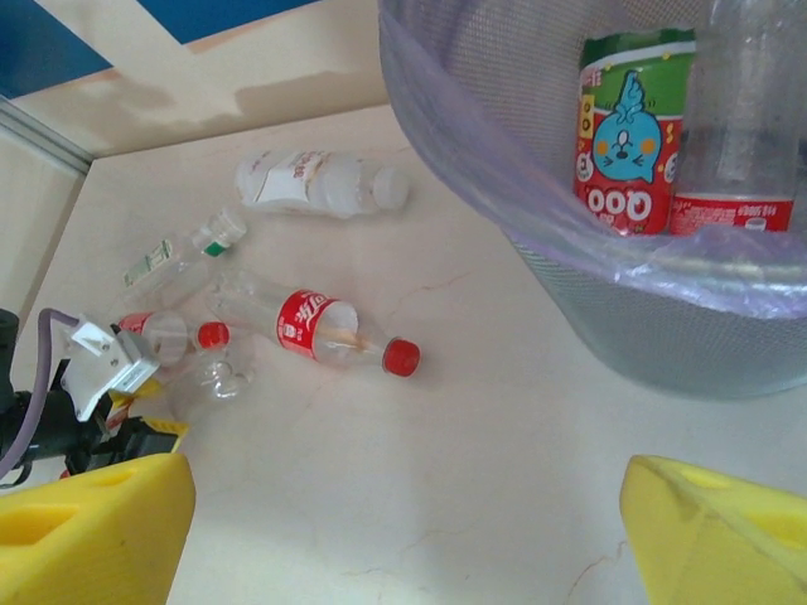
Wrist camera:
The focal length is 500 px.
Does a band rising from the image's bottom edge touch the whitish-label bottle near (315, 183) before it touches the red-label bottle near (322, 330)?
(A) no
(B) yes
Answer: A
If a ripple spread out evenly in all directions from the camera, which object would it pass first, the multicoloured-label bottle near (629, 126) or the whitish-label bottle near (315, 183)?
(A) the whitish-label bottle
(B) the multicoloured-label bottle
Answer: B
To touch the whitish-label bottle near (315, 183) and then the multicoloured-label bottle near (629, 126), should the gripper travel to the left or right?
(A) left
(B) right
Answer: B
If the red-label bottle near (322, 330) drifted to the right in the image and the multicoloured-label bottle near (629, 126) didn't move, would the two get closer horizontally?
(A) yes
(B) no
Answer: A
A helper must lay a rope straight from the camera to one object. Which requires the longest rope, the multicoloured-label bottle near (629, 126) or the whitish-label bottle near (315, 183)?
(A) the whitish-label bottle
(B) the multicoloured-label bottle
Answer: A
Counting pixel rows from the top of the image, which of the multicoloured-label bottle near (629, 126) or the red-label bottle near (322, 330) has the higher row index?
(A) the multicoloured-label bottle
(B) the red-label bottle
Answer: B
